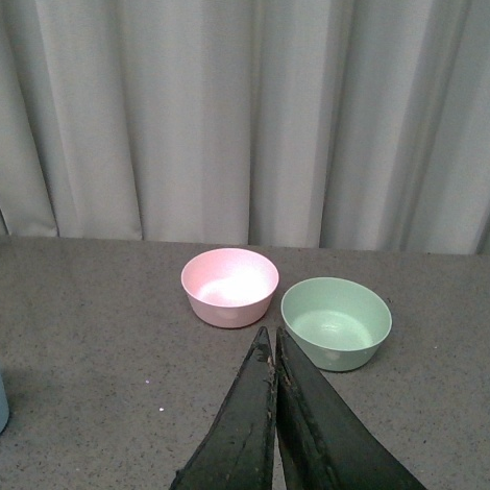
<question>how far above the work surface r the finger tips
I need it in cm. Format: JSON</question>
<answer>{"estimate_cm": 27.6}</answer>
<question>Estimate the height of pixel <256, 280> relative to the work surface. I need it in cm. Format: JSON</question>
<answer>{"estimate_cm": 2.0}</answer>
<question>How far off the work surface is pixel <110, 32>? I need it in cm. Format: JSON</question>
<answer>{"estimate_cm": 30.5}</answer>
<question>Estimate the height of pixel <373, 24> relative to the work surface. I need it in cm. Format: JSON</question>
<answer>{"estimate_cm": 31.3}</answer>
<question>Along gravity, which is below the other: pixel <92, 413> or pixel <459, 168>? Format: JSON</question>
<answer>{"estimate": "pixel <92, 413>"}</answer>
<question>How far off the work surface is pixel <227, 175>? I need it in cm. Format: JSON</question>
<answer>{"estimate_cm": 12.0}</answer>
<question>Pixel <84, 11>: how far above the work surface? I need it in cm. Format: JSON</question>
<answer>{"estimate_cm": 32.9}</answer>
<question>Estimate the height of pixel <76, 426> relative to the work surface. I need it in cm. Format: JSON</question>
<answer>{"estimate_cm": 0.0}</answer>
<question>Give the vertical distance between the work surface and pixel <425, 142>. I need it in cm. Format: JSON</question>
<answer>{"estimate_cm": 16.0}</answer>
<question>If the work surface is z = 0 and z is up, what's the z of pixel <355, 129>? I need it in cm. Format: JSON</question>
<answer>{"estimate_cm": 18.0}</answer>
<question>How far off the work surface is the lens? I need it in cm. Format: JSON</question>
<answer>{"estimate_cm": 34.7}</answer>
